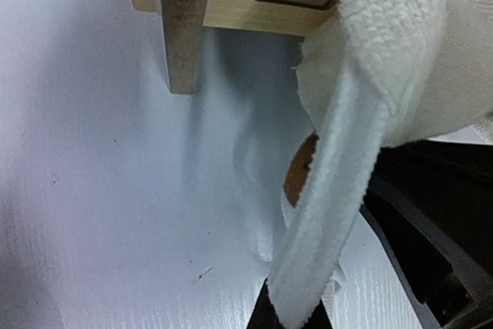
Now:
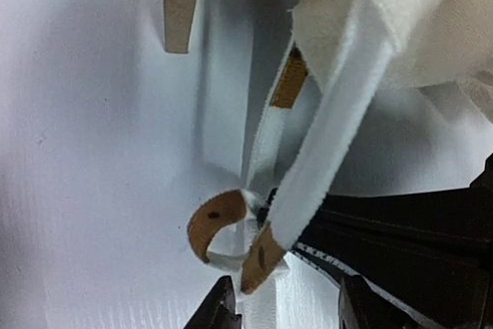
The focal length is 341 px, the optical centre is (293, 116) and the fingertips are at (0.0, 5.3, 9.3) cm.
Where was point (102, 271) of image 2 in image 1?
[118, 304]
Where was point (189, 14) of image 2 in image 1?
[192, 65]
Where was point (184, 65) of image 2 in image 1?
[190, 104]
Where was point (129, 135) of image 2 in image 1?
[139, 174]
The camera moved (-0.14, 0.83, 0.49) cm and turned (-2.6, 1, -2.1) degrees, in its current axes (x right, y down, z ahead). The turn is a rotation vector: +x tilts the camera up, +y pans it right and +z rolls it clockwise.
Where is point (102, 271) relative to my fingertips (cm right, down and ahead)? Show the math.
Match in image 1: (118, 304)
Lens distortion: too large to triangulate
Depth by eye ~ 11.3 cm
Right of the camera ~ -7.7 cm
Down from the camera ~ 6.2 cm
From the fingertips = (right, down, depth) - fingertips = (-7.7, 6.2, 11.3) - (0.0, 5.3, 9.3) = (-7.7, 0.9, 2.0) cm
Between the fingers? no
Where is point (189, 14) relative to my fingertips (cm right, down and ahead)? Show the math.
Match in image 1: (192, 65)
Lens distortion: too large to triangulate
Depth by eye ~ 9.4 cm
Right of the camera ~ -3.1 cm
Down from the camera ~ -3.0 cm
From the fingertips = (right, down, depth) - fingertips = (-3.1, -3.0, 9.4) - (0.0, 5.3, 9.3) = (-3.1, -8.3, 0.1) cm
Between the fingers? no
